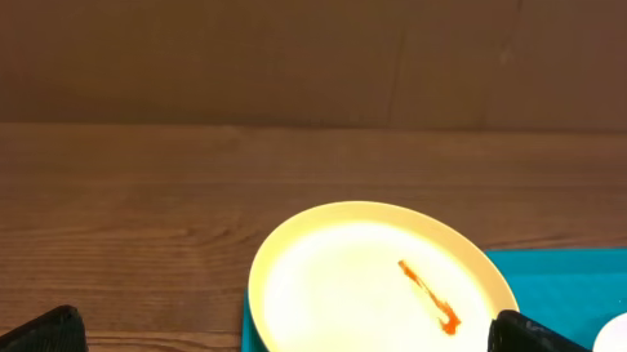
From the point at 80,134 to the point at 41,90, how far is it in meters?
0.095

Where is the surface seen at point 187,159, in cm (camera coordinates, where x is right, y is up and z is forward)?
(-15.5, 2.1, 50.7)

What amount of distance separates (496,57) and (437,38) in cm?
8.9

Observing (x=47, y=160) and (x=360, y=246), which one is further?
(x=47, y=160)

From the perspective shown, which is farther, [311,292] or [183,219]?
[183,219]

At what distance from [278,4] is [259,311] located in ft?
1.285

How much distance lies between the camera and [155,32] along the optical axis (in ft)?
1.749

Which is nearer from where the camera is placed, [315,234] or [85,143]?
[315,234]

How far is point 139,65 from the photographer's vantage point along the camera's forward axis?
1.818 feet

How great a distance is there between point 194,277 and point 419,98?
1.371ft

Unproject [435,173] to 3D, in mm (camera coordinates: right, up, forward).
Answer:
(146, 3, 515)

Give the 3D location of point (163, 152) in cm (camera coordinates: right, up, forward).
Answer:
(-18.9, 2.9, 51.7)

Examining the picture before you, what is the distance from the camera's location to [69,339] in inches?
3.36

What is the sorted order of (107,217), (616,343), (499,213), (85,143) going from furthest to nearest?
1. (85,143)
2. (499,213)
3. (107,217)
4. (616,343)

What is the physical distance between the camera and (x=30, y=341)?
0.073 meters

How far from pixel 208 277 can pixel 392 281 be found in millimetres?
147

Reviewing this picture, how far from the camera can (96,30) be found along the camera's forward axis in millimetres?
526

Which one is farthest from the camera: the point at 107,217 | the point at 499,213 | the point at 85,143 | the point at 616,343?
the point at 85,143

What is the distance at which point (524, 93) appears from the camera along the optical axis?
62.0cm

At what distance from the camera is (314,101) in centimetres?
59.7

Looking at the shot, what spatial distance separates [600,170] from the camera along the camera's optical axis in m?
0.550

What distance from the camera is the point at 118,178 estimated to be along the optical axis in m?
0.458

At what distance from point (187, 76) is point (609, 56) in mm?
582
